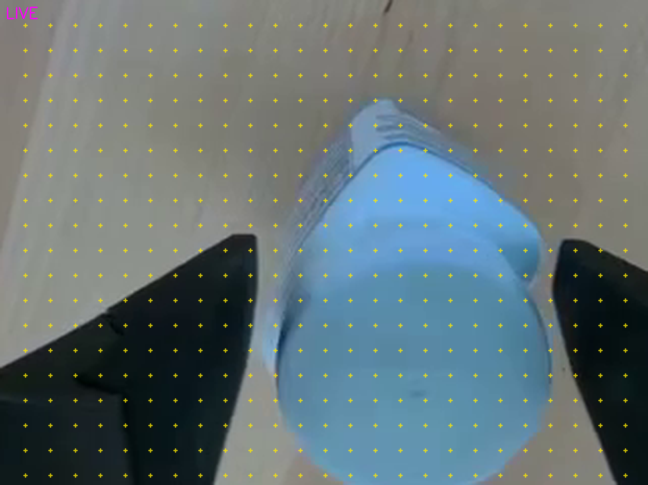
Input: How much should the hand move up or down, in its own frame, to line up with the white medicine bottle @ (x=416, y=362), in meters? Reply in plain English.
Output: About 0.002 m down.
